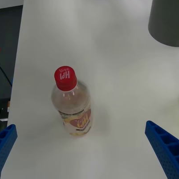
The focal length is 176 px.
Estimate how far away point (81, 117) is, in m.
0.317
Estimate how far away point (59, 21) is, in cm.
63.9
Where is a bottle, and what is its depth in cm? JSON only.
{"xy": [75, 107], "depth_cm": 28.0}
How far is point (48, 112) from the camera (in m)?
0.440
